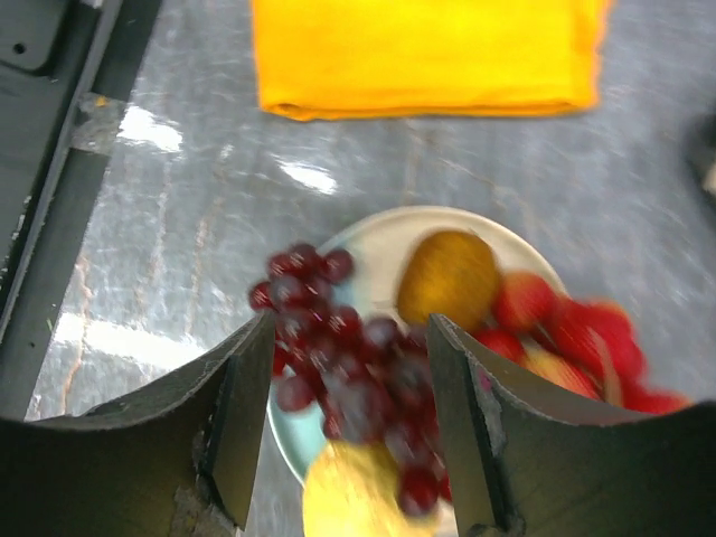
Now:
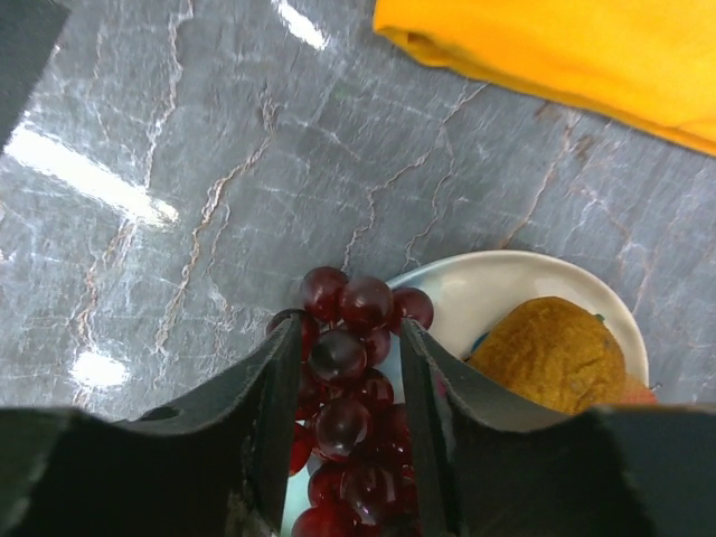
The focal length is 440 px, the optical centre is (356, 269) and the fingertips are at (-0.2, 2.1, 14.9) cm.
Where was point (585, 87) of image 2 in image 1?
[403, 101]
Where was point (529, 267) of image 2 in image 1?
[422, 219]
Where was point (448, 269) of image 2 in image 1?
[362, 234]
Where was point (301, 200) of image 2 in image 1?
[254, 218]
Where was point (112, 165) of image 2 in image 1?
[142, 224]
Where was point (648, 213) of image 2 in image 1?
[502, 166]
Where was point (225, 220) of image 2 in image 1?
[212, 242]
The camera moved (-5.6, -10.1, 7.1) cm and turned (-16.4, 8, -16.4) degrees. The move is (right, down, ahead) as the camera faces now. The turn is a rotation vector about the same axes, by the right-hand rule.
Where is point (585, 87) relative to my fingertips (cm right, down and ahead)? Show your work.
In image 1: (403, 101)
Lens distortion: small
Without the rotation = (403, 101) rotated by (16.4, -8, 16.4) degrees = (417, -45)
Shift in x = 417 - 585 = -168 px
Pixels from centre = 417 - 356 = 61 px
Depth = (focal length × move right - pixels from centre × move ahead) / shift = (440 × (-5.6) - 61 × 7.1) / (-168) = (-2464 - 433.1) / (-168) = -2897.1 / (-168) = 17.2 cm
Right of the camera ≈ 9.1 cm
Down from the camera ≈ -7.2 cm
From the fingertips = (right, down, depth) - fingertips = (9.1, -7.2, 17.2) - (-0.2, 2.1, 14.9) = (9.3, -9.3, 2.3) cm
Between the fingers? no
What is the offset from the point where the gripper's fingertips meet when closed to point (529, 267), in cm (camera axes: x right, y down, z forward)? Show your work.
In image 1: (422, 219)
Lens distortion: small
Without the rotation = (422, 219) rotated by (16.4, -8, 16.4) degrees = (394, 100)
Shift in y = 100 - 267 = -167 px
Pixels from centre = 100 - 269 = -169 px
Depth = (focal length × move down - pixels from centre × move ahead) / shift = (440 × (-10.1) - (-169) × 7.1) / (-167) = (-4444 - (-1199.9)) / (-167) = -3244.1 / (-167) = 19.4 cm
Right of the camera = (x - centre x) × depth / focal length = (529 - 356) × 19.4 / 440 = 7.6 cm
Down from the camera = (y - centre y) × depth / focal length = (267 - 269) × 19.4 / 440 = -0.1 cm
From the fingertips = (right, down, depth) - fingertips = (7.6, -0.1, 19.4) - (-0.2, 2.1, 14.9) = (7.8, -2.2, 4.5) cm
Between the fingers? no
